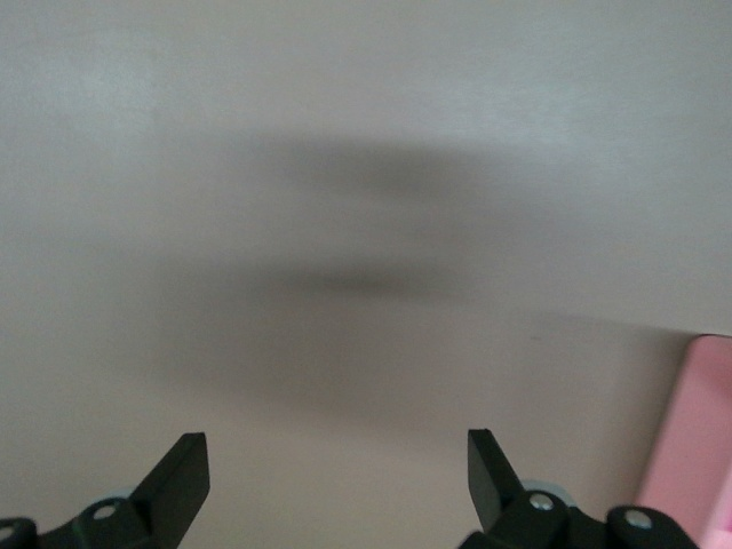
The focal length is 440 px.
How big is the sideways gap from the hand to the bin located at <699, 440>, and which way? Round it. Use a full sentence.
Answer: Compared with the fingertips, the bin located at <699, 440> sits off to the side by 25 centimeters right.
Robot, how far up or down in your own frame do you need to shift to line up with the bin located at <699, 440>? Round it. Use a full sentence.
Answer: Seen from the wrist camera, the bin located at <699, 440> sits off the gripper axis vertically, at 8 centimeters down.
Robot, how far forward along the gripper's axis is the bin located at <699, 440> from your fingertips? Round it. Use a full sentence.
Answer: Depth-wise, along the approach, the bin located at <699, 440> lies in front of the fingers by 14 centimeters.
